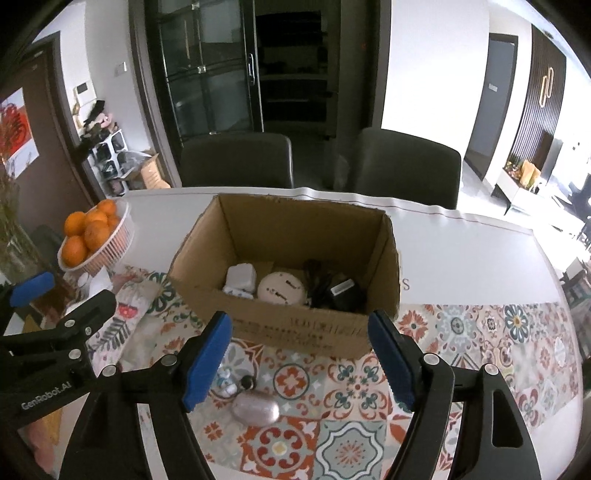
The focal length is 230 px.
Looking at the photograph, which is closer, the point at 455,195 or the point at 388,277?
the point at 388,277

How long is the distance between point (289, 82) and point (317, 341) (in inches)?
124.34

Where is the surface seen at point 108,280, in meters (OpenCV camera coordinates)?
(-0.329, 0.045, 0.289)

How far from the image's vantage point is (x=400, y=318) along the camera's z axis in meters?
0.334

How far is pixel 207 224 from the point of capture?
282 mm

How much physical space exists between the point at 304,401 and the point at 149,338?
10.78 inches

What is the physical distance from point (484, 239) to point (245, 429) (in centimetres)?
64.9

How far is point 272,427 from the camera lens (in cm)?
23.5

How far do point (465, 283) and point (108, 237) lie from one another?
757 millimetres

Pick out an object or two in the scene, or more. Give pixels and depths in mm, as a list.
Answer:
- counter (461, 251): 421 mm
- box (296, 325): 220 mm

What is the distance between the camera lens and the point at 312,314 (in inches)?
7.63

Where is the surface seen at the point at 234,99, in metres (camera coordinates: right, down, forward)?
(-0.409, -0.990, 1.165)

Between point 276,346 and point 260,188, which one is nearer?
point 276,346

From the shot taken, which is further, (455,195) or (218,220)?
(455,195)

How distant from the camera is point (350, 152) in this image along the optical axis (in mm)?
1478

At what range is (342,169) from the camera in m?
1.597

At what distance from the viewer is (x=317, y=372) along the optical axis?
11.30 inches

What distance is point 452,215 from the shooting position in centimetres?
50.2
